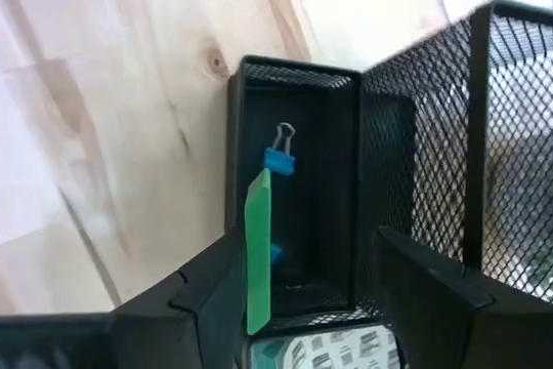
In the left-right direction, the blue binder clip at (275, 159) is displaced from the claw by 0.016 m left.
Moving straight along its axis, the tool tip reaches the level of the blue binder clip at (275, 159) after 0.058 m.
